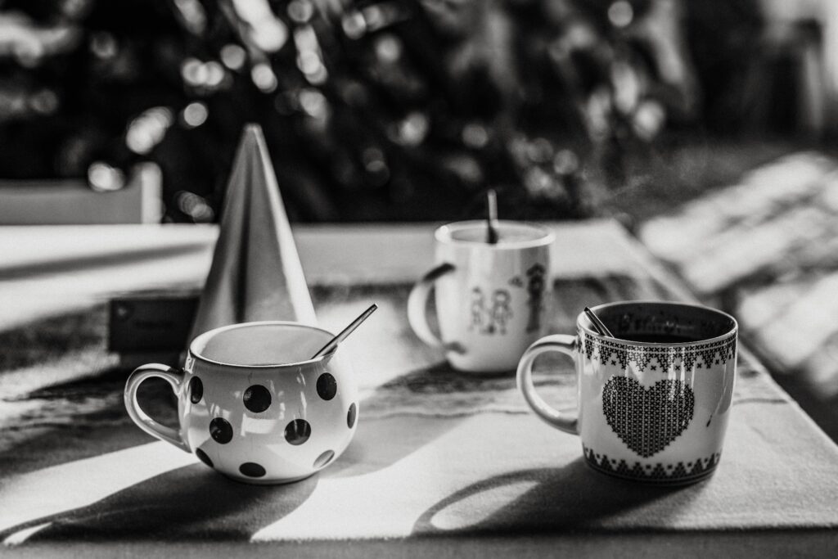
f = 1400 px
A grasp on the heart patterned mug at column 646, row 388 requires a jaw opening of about 12 centimeters.
